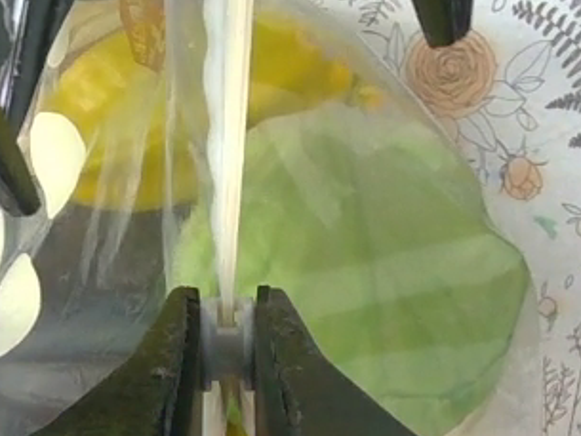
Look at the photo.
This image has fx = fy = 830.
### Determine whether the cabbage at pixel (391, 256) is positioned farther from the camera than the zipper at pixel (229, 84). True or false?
true

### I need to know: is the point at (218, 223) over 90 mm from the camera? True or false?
true

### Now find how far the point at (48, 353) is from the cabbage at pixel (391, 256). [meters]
approx 0.085 m

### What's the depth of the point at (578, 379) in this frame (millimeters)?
The camera is 371 mm from the point at (578, 379).

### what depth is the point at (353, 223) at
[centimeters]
I'd estimate 18.0 cm.

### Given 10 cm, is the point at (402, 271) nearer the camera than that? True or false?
false

